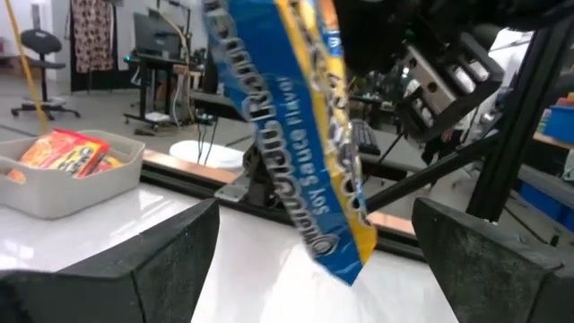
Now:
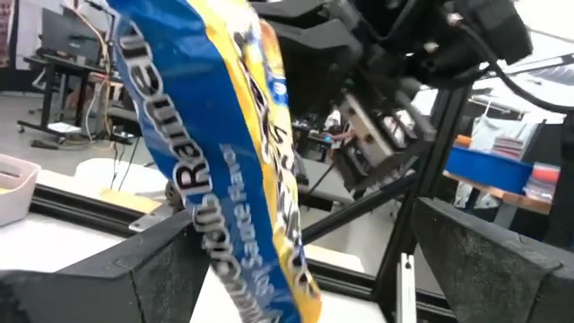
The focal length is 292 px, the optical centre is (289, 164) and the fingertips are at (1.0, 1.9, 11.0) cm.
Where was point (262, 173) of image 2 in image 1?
[312, 99]
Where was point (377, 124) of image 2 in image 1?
[441, 72]
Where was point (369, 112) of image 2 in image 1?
[432, 61]
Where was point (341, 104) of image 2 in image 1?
[403, 58]
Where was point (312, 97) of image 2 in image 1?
[372, 52]
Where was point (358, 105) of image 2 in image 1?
[419, 54]
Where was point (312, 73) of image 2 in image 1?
[372, 29]
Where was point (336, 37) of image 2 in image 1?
out of view
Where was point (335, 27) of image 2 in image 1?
out of view
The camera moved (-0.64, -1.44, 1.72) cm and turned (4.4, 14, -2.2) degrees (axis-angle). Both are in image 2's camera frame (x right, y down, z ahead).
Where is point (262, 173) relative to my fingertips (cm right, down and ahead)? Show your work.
In image 1: (312, 99)
Lens distortion: small
Without the rotation = (312, 99) rotated by (-4.4, -14, 2.2) degrees = (242, 121)
Shift in y = 121 - 173 = -52 px
Pixels from centre = 121 - 164 = -43 px
Depth = (focal length * move down - pixels from centre * move ahead) / shift = (292 * (-1.44) - (-43) * 1.72) / (-52) = (-420.48 - (-73.96)) / (-52) = -346.52 / (-52) = 6.7 cm
Right of the camera = (x - centre x) * depth / focal length = (262 - 289) * 6.7 / 292 = -0.6 cm
Down from the camera = (y - centre y) * depth / focal length = (173 - 164) * 6.7 / 292 = 0.2 cm
Offset = (right, down, depth) - fingertips = (-0.6, 0.2, 6.7) - (1.0, 1.9, 11.0) = (-1.6, -1.7, -4.3) cm
Is that point where the fingertips would close? no
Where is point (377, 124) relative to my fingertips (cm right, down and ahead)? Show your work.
In image 1: (441, 72)
Lens distortion: small, but there's too little parallax to triangulate reliably
Depth ~ 16.7 cm
Right of the camera = (x - centre x) * depth / focal length = (377 - 289) * 16.7 / 292 = 5.0 cm
Down from the camera = (y - centre y) * depth / focal length = (124 - 164) * 16.7 / 292 = -2.3 cm
Offset = (right, down, depth) - fingertips = (5.0, -2.3, 16.7) - (1.0, 1.9, 11.0) = (4.0, -4.2, 5.7) cm
Is that point where the fingertips would close? no
